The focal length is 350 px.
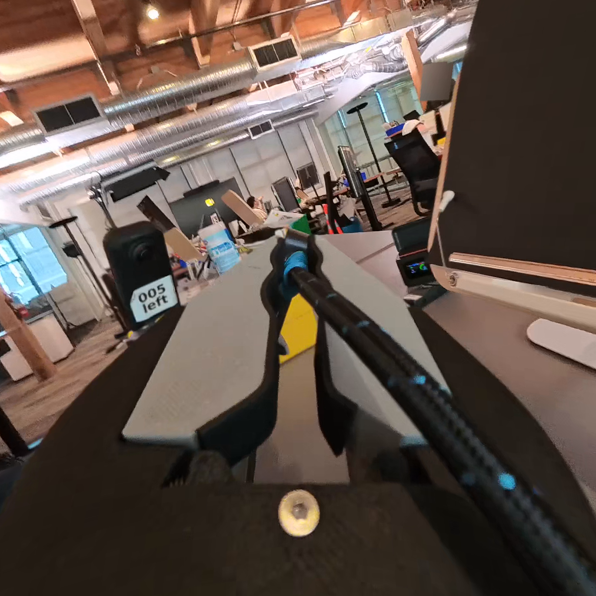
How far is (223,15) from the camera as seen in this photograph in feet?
14.420

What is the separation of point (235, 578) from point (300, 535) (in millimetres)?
10

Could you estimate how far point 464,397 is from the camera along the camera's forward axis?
73mm

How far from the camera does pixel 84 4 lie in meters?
2.754

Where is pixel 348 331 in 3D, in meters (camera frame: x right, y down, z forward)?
(0.012, 0.007, 0.084)

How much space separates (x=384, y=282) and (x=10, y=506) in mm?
615

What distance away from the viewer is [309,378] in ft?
1.419

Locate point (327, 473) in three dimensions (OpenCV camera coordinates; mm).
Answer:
(24, 137, 291)

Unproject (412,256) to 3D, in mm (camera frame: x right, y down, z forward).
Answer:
(179, -68, 539)

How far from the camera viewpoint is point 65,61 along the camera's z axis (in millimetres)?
3921

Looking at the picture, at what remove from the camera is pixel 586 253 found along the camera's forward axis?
204 mm

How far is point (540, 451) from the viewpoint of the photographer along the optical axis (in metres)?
0.064

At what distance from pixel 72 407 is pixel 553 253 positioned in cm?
26.4

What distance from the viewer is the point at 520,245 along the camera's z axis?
248 millimetres

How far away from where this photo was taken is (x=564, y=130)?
22.0 centimetres
